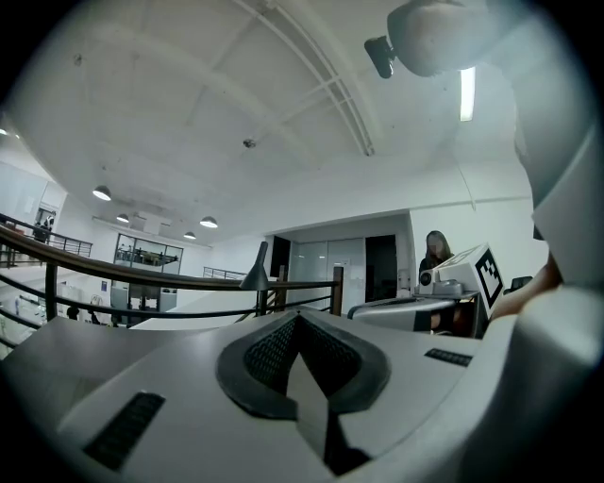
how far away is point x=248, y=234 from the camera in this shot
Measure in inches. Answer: 173.0in.
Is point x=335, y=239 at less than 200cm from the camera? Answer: No.
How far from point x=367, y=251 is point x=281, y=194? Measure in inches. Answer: 120.5in.
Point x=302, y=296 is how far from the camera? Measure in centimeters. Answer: 519.4cm.
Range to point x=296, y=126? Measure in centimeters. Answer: 224.8cm.
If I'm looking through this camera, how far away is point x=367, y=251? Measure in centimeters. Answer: 415.8cm.
